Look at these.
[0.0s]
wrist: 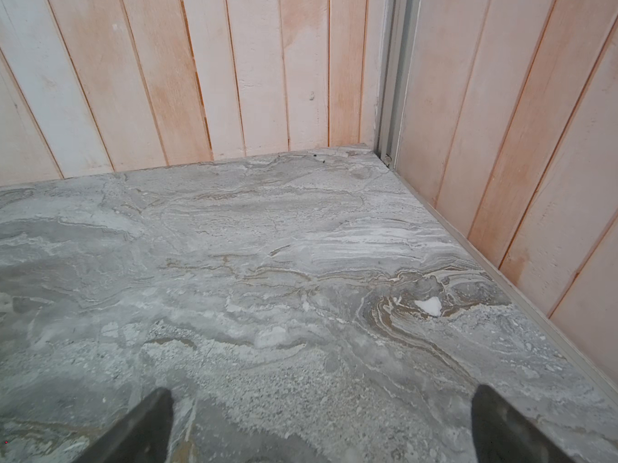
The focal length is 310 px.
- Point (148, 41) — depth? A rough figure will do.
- Roughly 386 mm.
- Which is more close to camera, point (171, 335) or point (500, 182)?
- Point (171, 335).
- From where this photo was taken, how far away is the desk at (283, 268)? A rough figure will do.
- Roughly 287 mm.
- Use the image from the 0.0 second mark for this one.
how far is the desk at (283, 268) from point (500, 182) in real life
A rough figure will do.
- Roughly 249 mm.
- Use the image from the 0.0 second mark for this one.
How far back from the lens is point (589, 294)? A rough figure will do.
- Roughly 245 mm.
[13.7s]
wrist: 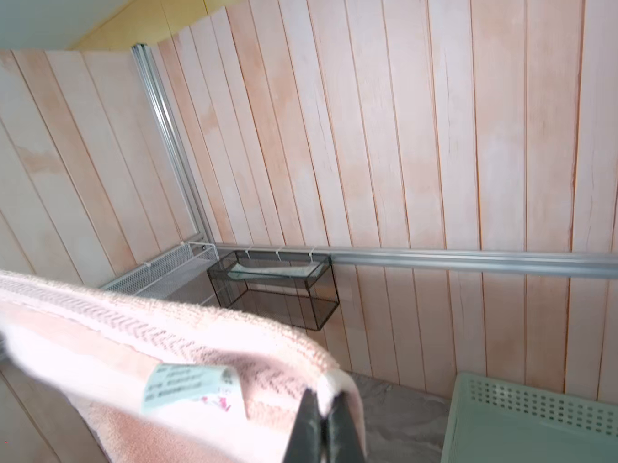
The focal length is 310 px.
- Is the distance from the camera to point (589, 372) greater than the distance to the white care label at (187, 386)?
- Yep.
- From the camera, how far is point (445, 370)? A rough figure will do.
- Roughly 735 mm.
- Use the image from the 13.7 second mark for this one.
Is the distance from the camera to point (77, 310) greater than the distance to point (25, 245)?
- Nope.
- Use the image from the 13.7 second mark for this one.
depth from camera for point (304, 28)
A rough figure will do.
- Roughly 618 mm.
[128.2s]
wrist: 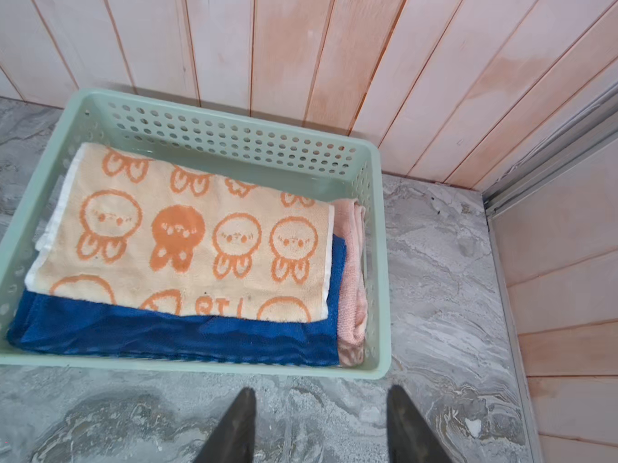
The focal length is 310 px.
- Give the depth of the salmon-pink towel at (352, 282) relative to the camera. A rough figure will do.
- Roughly 329 mm.
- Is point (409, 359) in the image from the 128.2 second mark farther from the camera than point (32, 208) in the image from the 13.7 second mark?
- Nope.
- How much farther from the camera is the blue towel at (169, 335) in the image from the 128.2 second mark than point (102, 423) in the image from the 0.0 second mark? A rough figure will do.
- 104 mm.
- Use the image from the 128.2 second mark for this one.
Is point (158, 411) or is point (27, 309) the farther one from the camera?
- Point (158, 411).
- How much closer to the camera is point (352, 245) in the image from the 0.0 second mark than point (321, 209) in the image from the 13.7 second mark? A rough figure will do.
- 450 mm.
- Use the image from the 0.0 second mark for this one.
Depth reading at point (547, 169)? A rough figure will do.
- Roughly 269 mm.
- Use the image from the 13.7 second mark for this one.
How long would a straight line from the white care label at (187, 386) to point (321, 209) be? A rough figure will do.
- Roughly 640 mm.
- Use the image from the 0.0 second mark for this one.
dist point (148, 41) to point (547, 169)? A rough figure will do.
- Roughly 463 mm.
